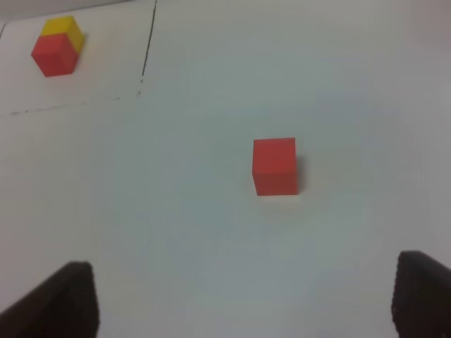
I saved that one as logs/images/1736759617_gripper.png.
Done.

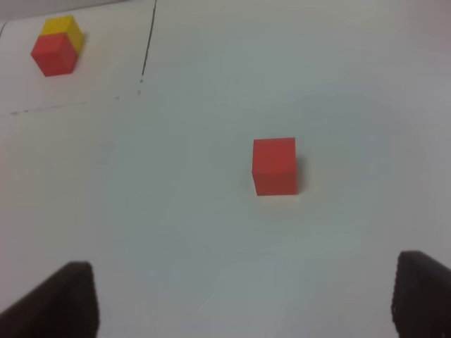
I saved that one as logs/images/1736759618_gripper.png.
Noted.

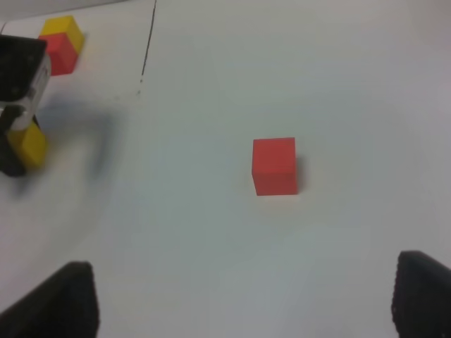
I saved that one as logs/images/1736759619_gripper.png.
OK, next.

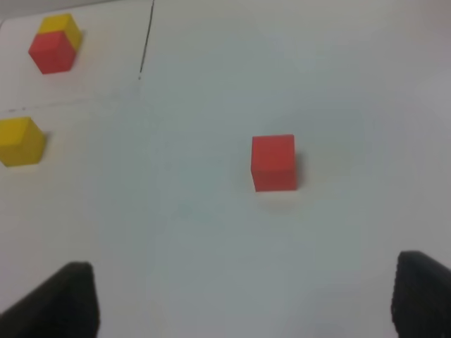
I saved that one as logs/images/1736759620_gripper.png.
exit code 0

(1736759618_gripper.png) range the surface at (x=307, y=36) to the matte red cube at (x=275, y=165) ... 25.1 centimeters.
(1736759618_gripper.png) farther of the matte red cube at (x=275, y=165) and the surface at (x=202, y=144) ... The surface at (x=202, y=144).
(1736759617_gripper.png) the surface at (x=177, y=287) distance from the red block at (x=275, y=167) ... 13.9 centimeters.
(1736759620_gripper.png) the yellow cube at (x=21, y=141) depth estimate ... 47.2 centimeters.
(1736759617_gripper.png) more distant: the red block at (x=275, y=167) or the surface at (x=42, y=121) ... The surface at (x=42, y=121).
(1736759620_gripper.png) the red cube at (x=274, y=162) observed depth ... 39.4 centimeters.
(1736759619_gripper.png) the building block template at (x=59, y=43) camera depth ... 57.7 centimeters.
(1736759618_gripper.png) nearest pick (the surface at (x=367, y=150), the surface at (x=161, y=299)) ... The surface at (x=161, y=299).
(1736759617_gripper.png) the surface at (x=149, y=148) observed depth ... 49.0 centimeters.
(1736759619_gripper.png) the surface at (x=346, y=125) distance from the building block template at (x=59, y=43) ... 38.9 centimeters.
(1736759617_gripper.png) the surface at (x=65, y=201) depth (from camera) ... 46.2 centimeters.
